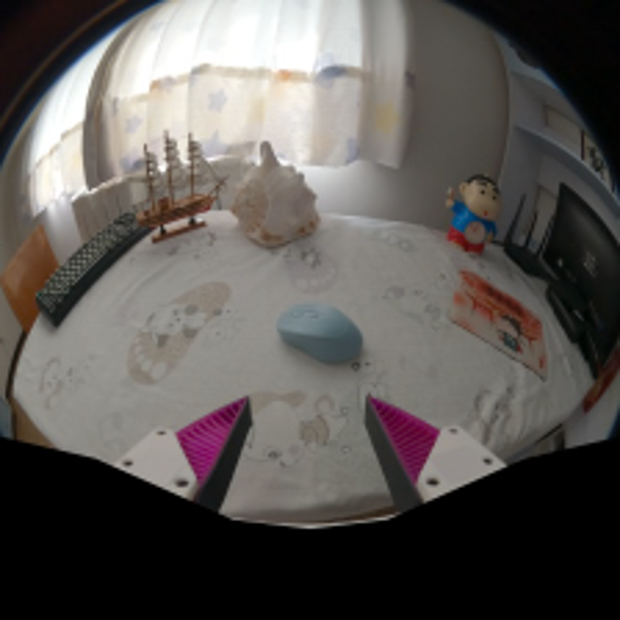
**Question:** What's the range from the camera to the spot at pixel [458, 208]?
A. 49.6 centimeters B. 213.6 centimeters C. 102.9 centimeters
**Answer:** A. 49.6 centimeters

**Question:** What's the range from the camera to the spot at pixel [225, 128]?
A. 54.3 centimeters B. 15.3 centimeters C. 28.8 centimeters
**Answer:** A. 54.3 centimeters

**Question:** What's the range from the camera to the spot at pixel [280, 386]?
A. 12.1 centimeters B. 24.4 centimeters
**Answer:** B. 24.4 centimeters

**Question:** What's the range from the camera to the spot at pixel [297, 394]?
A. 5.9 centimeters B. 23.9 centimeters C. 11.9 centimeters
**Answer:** B. 23.9 centimeters

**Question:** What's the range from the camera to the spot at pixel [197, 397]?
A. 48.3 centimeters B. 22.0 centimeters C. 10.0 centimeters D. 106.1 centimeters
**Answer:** B. 22.0 centimeters

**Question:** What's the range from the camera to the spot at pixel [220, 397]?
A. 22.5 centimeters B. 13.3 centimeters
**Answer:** A. 22.5 centimeters

